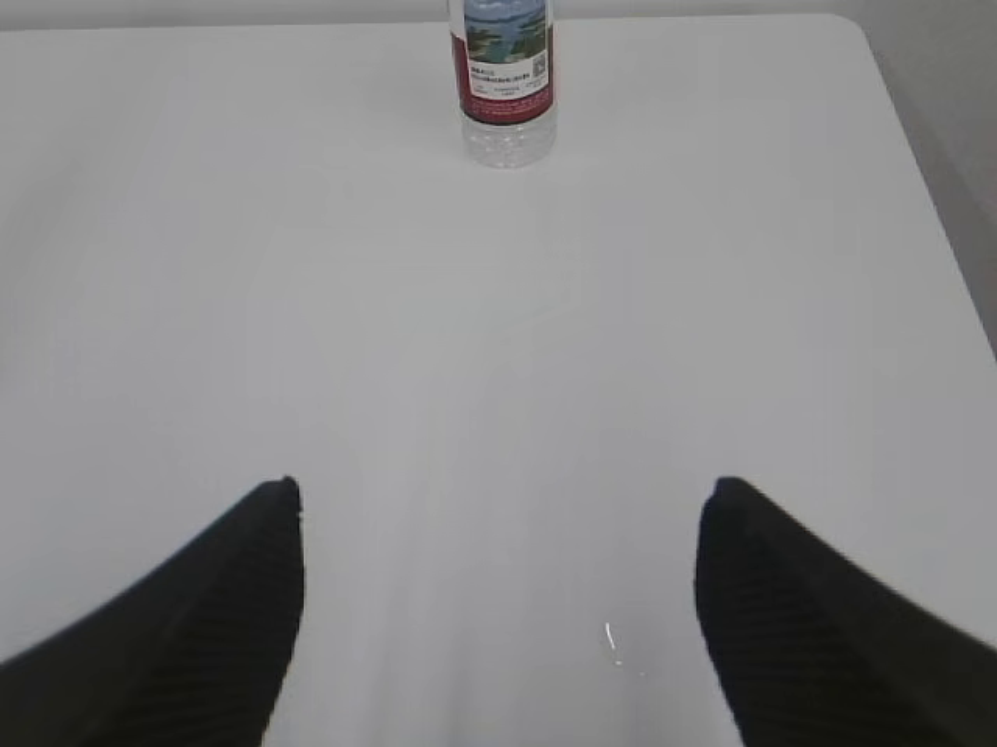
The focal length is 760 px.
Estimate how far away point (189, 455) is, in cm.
38.3
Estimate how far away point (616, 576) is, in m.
0.332
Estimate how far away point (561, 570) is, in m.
0.335
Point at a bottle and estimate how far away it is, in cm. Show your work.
Location: (503, 38)
Endpoints: (459, 84), (554, 82)
Size in pixels = sqrt((554 - 459)^2 + (84 - 82)^2) = 95 px
Real size: about 5.8 cm
Distance from the camera = focal length * real size / size in pixels = 760 * 5.8 / 95 = 46.4 cm
